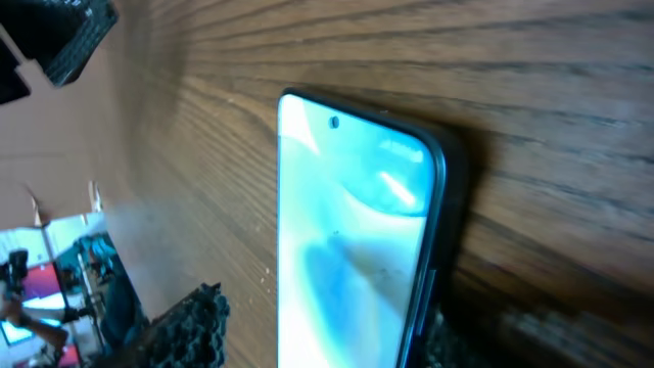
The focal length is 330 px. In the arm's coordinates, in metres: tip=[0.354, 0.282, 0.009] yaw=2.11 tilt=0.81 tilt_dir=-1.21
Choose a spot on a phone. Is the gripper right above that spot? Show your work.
Phone: at (371, 169)
Going straight down, the gripper lands at: (346, 290)
Gap right in the image ≈ 0.009 m
Gap up in the image ≈ 0.040 m
Image right, in the arm's axes = (cos(yaw), sin(yaw)) = (cos(2.11), sin(2.11)) = (-0.513, 0.858)
Image up, in the arm's axes = (-sin(yaw), cos(yaw)) = (-0.858, -0.513)
Move = gap right · image right + gap up · image up = 0.009 · (-0.513, 0.858) + 0.040 · (-0.858, -0.513) = (-0.039, -0.013) m
Goal = tip + move = (0.354, 0.282) + (-0.039, -0.013) = (0.315, 0.269) m
Length of the move = √((-0.039)² + (-0.013)²) = 0.041 m
Lined up (within 0.02 m)? 0.041 ≥ 0.02, so no
